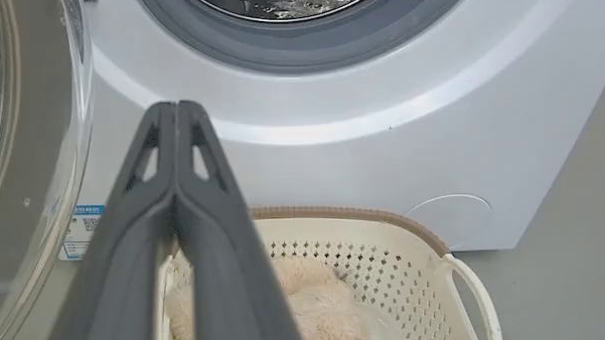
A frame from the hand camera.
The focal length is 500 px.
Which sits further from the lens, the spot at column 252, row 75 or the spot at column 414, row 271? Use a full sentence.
Given the spot at column 414, row 271 and the spot at column 252, row 75, the farther one from the lens is the spot at column 414, row 271.
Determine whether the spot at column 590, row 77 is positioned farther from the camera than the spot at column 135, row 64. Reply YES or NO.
YES
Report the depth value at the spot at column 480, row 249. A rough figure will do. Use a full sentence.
From the viewpoint of this photo, the spot at column 480, row 249 is 29 in away.
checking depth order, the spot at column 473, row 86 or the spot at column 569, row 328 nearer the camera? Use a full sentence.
Checking the spot at column 473, row 86 against the spot at column 569, row 328, the one with less depth is the spot at column 473, row 86.
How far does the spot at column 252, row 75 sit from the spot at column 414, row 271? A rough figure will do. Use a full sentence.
The segment joining the spot at column 414, row 271 and the spot at column 252, row 75 has a length of 11 in.
